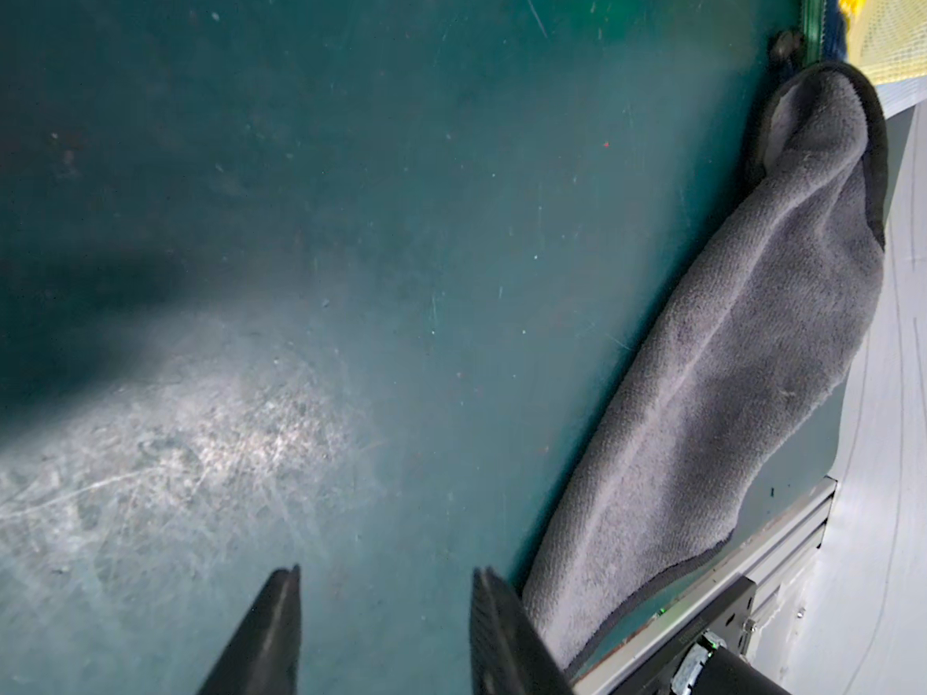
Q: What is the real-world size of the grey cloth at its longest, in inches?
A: About 11.8 in.
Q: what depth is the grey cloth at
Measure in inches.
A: About 10.7 in.
